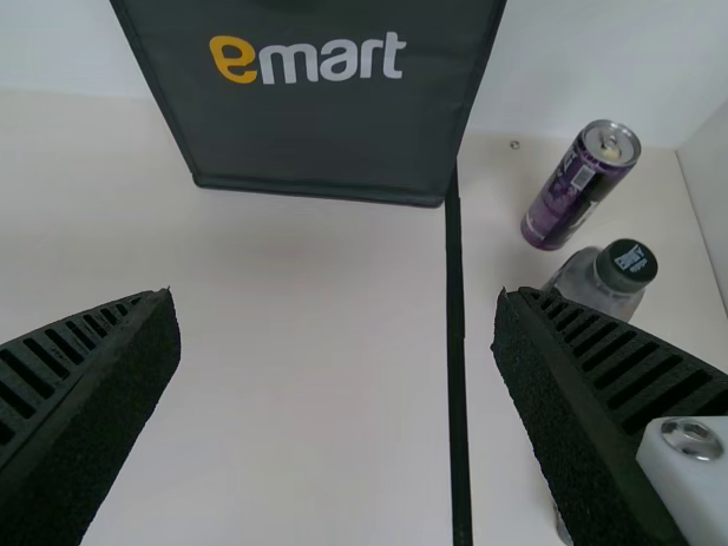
1. Determine the distance from the shiny metal screw at <694, 435> to the spot at pixel <682, 171>. In cm, please. Return JSON.
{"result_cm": 67.9}
2. From the camera's point of view, which is nearer: the spot at pixel <612, 445> or the spot at pixel <664, 137>? Return JSON.
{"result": "spot at pixel <612, 445>"}
3. depth from camera for the shiny metal screw at <694, 435>
In cm, please. Return JSON.
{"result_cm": 5.9}
